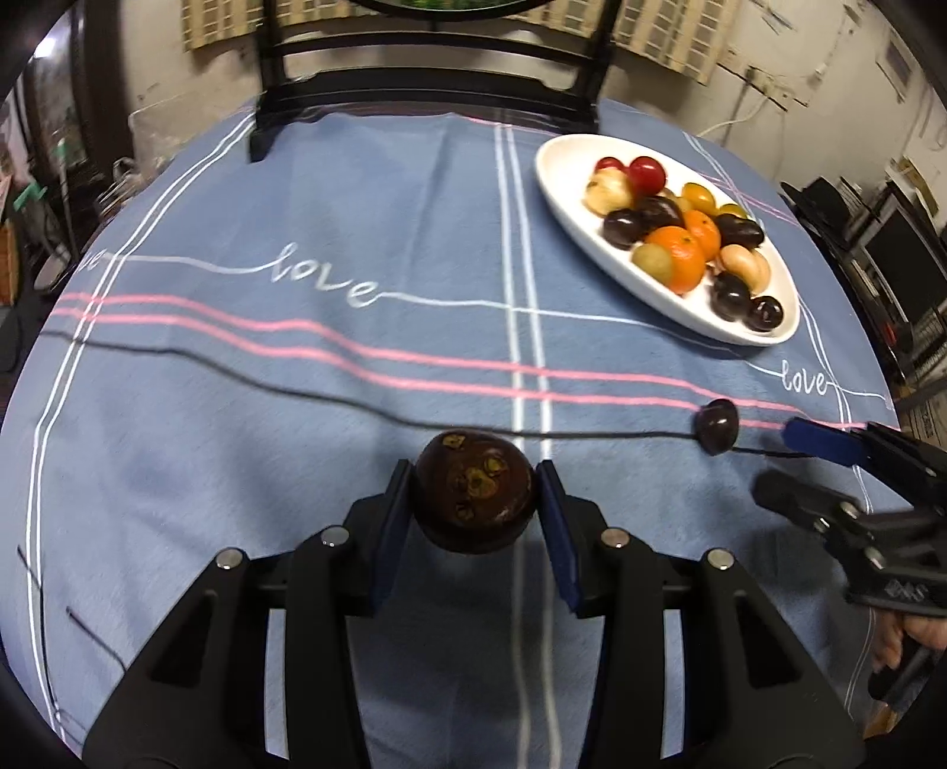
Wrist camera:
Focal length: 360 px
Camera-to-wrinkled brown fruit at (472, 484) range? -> approximately 10.6 centimetres
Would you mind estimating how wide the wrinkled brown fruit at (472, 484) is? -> approximately 3.9 centimetres
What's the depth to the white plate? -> approximately 26.7 centimetres
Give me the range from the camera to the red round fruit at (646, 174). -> approximately 20.6 centimetres
